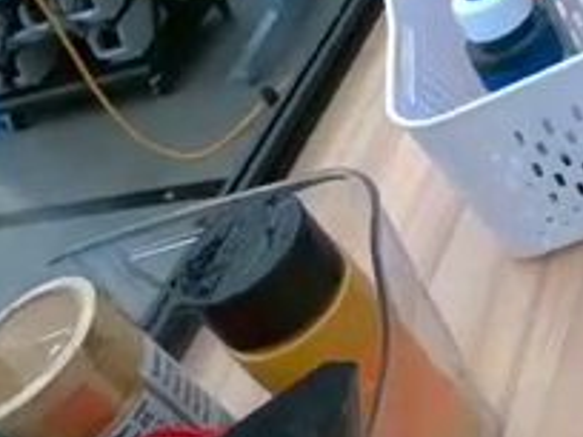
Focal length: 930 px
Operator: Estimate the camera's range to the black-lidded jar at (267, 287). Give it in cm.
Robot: approx. 25.6cm
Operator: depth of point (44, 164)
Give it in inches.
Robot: approx. 126.6in
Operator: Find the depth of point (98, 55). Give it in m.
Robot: approx. 3.038m
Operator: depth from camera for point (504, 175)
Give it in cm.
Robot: approx. 33.1cm
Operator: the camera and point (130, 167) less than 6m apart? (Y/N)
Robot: Y
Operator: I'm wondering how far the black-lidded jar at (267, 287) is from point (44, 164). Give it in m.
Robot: approx. 3.069m
